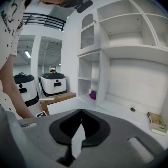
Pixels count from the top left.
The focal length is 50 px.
[request] Compare point [69, 51] with the shelves at [91, 82]: which one is closer to the camera?
[reply] shelves at [91, 82]
[request] How far do you reckon point [71, 86] is from the shelves at [91, 82]? Report lengths in mm. Leave out the unit.
[reply] 603
[request] Need to know how much deeper point [45, 45] is than point [71, 86]. Report lengths in mm. Leave out the unit.
[reply] 460
[request] Point [96, 48] and point [40, 96]: which of them is farther from the lens?
[reply] point [40, 96]
[request] Quick one: depth of point [41, 55]? Report lengths in mm. Leave out the unit.
[reply] 2530
[request] Q: distance between point [96, 48] and point [40, 96]? Report lengths in mm. Leave out the unit.
[reply] 1938
[request] Tell me the distance from the viewpoint to point [68, 48]. Report lengths in mm. Leave out the unit.
[reply] 1091
[request] dist point [45, 45] to point [68, 48]? Report lengths in mm. Leave out the unit.
[reply] 1745
